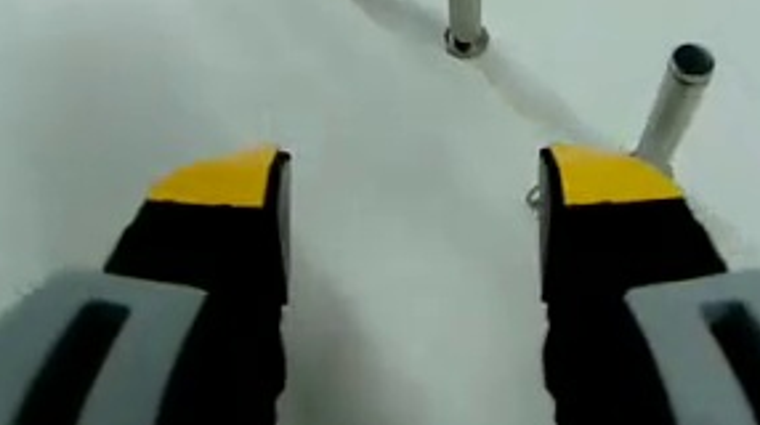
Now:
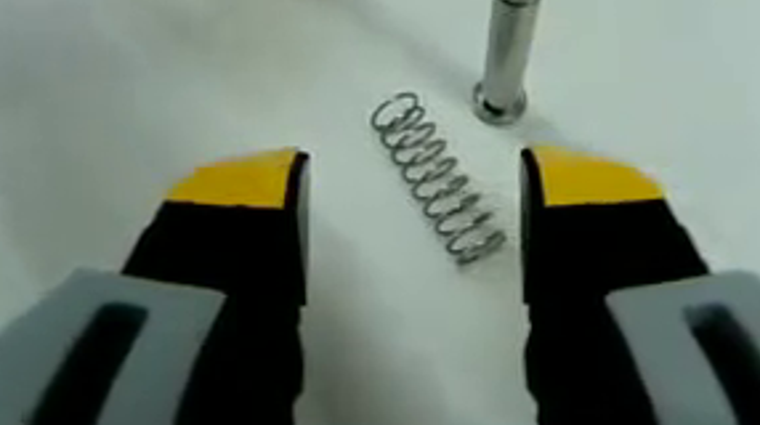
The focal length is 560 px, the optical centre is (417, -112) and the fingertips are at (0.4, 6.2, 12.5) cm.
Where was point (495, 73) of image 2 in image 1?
[652, 144]
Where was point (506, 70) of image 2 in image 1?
[663, 143]
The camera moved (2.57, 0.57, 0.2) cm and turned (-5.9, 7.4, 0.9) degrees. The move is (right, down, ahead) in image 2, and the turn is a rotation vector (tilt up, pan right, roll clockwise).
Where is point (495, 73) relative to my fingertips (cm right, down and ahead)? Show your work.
Match in image 1: (652, 144)
Lens distortion: too large to triangulate
Estimated depth: about 14.3 cm
Right of the camera: about 2.1 cm
Down from the camera: about 4.9 cm
Offset = (right, down, depth) - fingertips = (2.1, 4.9, 14.3) - (0.4, 6.2, 12.5) = (1.7, -1.3, 1.8) cm
Between the fingers? no
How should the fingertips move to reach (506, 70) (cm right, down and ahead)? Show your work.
Match in image 1: (663, 143)
Lens distortion: too large to triangulate
Estimated depth: about 14.1 cm
Right of the camera: about 2.3 cm
Down from the camera: about 4.8 cm
Offset = (right, down, depth) - fingertips = (2.3, 4.8, 14.1) - (0.4, 6.2, 12.5) = (1.9, -1.4, 1.6) cm
Between the fingers? no
